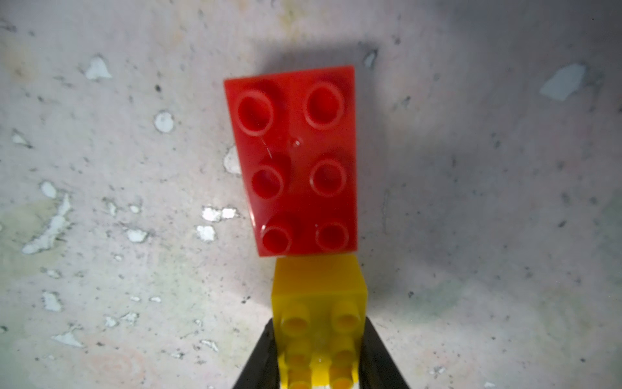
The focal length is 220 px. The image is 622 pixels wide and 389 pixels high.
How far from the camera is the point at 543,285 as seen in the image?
0.09m

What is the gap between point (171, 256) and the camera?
0.311 ft

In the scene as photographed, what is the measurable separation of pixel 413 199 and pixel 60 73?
127 mm

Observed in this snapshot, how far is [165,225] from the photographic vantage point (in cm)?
9.0

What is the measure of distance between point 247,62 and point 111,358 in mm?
159

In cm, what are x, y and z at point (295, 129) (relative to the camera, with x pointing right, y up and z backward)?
(-0.5, 1.7, -5.5)

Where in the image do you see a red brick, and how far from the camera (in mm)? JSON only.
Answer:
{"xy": [292, 161], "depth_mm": 58}

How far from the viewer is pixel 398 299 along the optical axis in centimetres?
9.7

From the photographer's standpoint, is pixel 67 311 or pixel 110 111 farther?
pixel 67 311

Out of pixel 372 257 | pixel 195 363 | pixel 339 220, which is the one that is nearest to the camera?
pixel 339 220

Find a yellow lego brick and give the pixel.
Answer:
(319, 303)

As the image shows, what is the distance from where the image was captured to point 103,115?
0.08 meters

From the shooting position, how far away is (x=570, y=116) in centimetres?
7.0

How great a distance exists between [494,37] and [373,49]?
0.04 meters

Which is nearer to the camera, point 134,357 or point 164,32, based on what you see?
point 164,32

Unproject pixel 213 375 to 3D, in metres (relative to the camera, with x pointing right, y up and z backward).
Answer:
(-0.055, -0.090, -0.120)

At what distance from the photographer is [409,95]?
70mm

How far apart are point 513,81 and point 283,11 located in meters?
0.07

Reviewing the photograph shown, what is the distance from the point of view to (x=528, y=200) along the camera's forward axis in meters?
0.08
